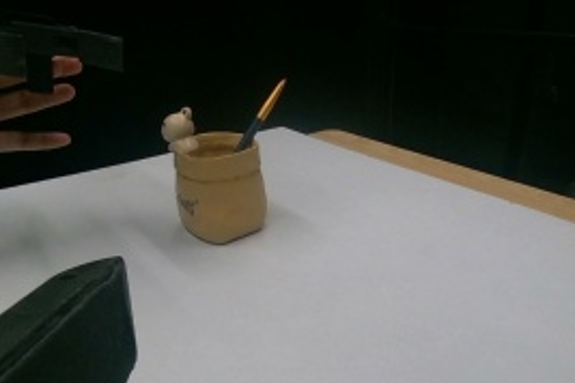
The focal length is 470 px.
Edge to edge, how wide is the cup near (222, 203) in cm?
7.4
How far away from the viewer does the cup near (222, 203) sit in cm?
38.6
